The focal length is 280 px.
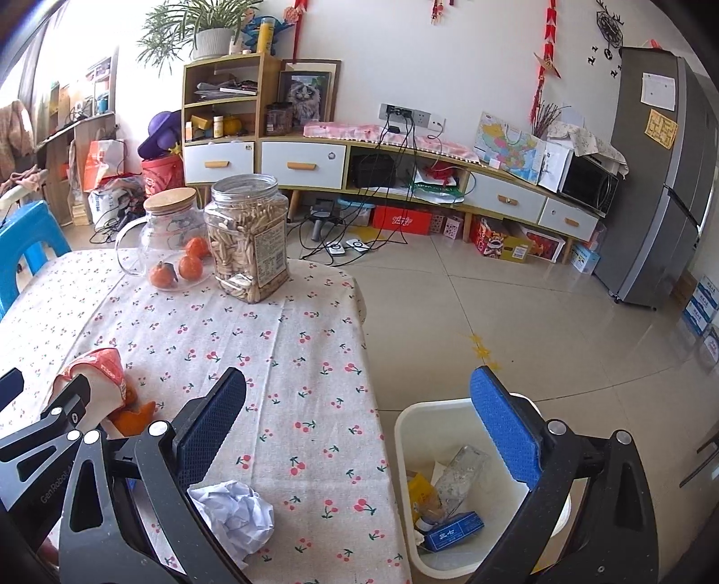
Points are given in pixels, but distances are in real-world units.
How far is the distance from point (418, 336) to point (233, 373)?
0.734m

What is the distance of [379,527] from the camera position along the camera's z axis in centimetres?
16.6

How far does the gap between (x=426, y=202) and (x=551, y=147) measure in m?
0.829

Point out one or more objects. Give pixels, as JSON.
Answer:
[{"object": "clear bottle", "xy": [459, 476]}, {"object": "white trash bin", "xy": [405, 431]}]

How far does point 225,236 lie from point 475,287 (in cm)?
96.0

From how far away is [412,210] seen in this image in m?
1.268

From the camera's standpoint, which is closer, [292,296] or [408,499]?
[408,499]

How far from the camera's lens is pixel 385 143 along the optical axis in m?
1.050

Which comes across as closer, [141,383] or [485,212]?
[141,383]

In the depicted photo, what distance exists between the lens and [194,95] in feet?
2.826

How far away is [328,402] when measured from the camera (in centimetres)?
26.0

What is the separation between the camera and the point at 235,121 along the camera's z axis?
1.051 metres

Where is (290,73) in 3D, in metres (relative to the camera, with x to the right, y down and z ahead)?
(-0.338, -1.083, 1.011)

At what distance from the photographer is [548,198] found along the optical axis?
3.743 ft

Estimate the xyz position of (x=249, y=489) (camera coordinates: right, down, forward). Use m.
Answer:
(-0.084, 0.150, 0.161)

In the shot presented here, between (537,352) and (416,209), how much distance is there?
2.788 feet

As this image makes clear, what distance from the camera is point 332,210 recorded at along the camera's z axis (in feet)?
3.923

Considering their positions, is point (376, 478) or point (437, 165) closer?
point (376, 478)
